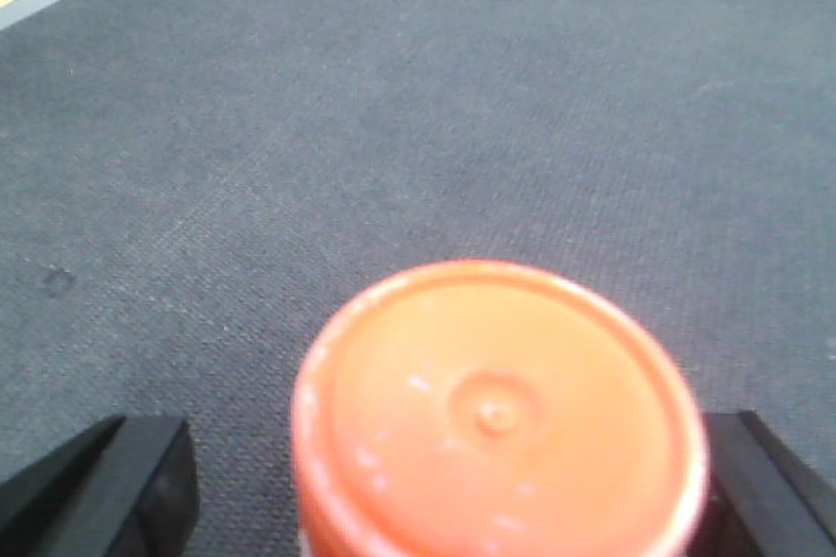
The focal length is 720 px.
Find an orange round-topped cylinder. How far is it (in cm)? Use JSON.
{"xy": [499, 452], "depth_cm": 7.4}
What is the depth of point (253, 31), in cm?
26.2
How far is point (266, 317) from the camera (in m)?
0.172
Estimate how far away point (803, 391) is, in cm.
17.6
